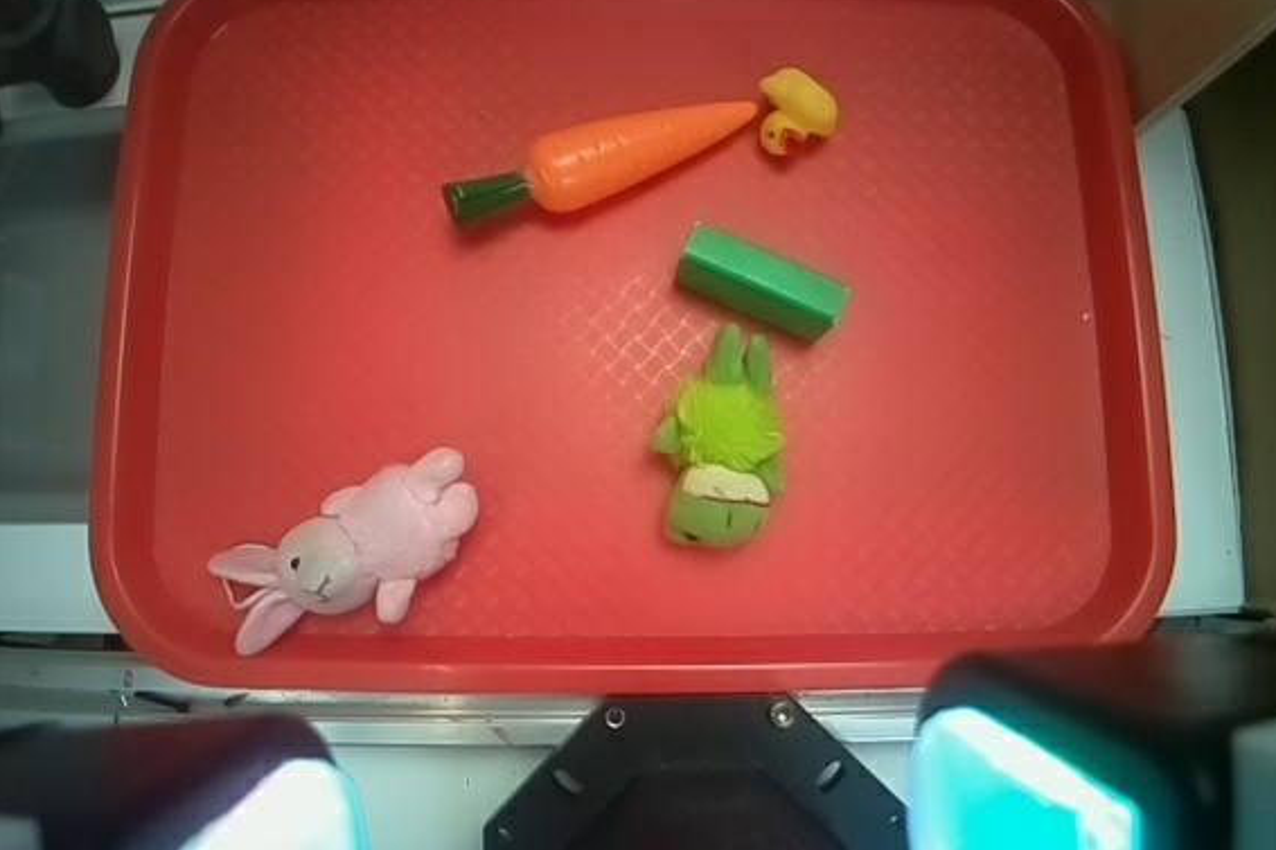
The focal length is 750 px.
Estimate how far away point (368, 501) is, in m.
0.244
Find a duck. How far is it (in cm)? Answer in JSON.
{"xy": [799, 107], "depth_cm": 28.4}
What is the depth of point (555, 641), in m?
0.275
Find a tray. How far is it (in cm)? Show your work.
Pixel: (161, 589)
Edges: (104, 315), (1153, 315)
Span in the image = 1153 - 104 = 1049 px
True span ~ 40.8 cm
Depth = focal length * true span / span in the image = 750 * 40.8 / 1049 = 29.2 cm
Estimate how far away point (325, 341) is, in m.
0.285
